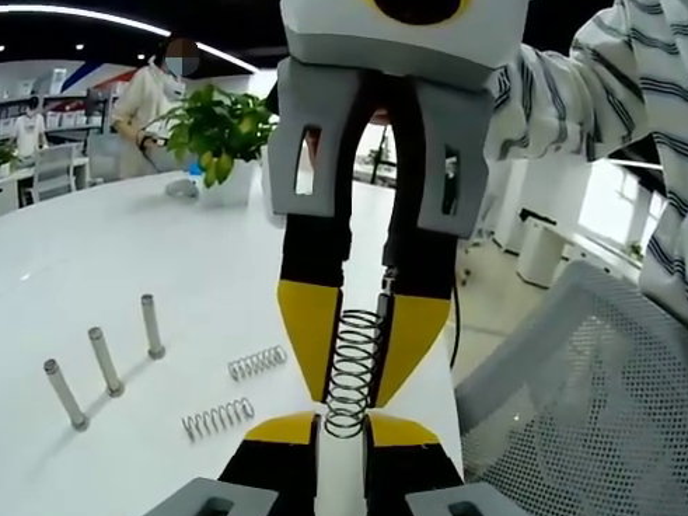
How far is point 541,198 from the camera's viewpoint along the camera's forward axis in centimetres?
348.4

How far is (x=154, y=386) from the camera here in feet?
0.604

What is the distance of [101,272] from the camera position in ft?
1.039

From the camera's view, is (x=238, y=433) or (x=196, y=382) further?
(x=196, y=382)

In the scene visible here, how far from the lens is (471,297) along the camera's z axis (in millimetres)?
2516

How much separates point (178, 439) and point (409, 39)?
243mm

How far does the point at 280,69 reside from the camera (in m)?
0.095

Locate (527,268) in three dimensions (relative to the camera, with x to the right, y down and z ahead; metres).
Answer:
(2.223, 0.096, 3.104)

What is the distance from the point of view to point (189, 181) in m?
0.788

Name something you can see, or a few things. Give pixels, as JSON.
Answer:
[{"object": "ceiling light strip", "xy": [81, 13]}]

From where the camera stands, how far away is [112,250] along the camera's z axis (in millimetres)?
387

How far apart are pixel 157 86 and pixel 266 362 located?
1.572 meters

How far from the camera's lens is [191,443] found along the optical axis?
0.149 metres

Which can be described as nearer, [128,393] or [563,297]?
[128,393]

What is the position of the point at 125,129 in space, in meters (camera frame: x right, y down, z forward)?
(-1.071, -0.651, 1.065)

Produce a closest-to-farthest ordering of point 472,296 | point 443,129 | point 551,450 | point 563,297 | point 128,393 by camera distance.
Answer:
point 443,129 → point 551,450 → point 128,393 → point 563,297 → point 472,296

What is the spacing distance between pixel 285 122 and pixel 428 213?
0.193ft

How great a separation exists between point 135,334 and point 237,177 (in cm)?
56.5
